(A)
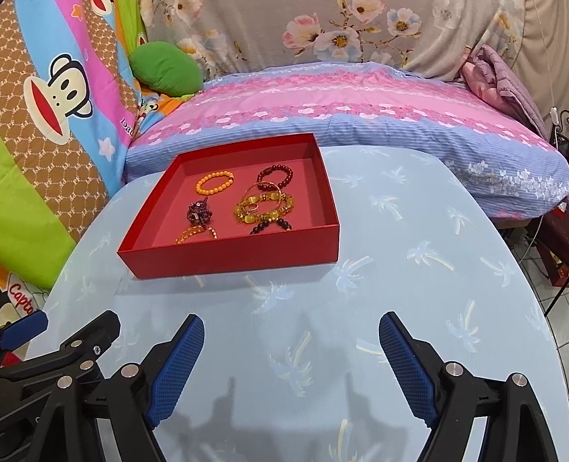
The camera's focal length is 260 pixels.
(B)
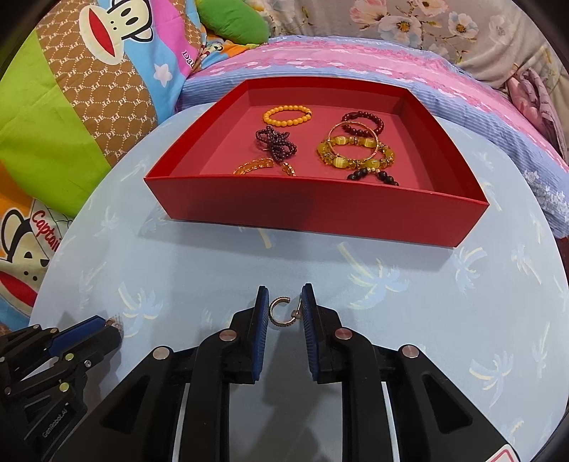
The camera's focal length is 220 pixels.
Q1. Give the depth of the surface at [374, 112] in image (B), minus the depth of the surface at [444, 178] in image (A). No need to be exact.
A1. -9 cm

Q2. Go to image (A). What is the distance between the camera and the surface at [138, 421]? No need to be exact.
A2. 5 cm

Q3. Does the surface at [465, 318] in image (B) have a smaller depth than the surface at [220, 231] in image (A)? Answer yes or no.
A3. yes

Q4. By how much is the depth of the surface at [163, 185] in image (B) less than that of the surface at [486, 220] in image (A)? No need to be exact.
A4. 14 cm

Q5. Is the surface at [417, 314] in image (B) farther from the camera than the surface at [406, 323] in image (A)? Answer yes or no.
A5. no

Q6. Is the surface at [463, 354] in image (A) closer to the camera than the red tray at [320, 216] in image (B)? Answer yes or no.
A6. no

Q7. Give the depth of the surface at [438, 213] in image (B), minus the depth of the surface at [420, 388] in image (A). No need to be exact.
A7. 5 cm

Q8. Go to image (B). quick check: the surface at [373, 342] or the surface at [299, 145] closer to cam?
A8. the surface at [373, 342]

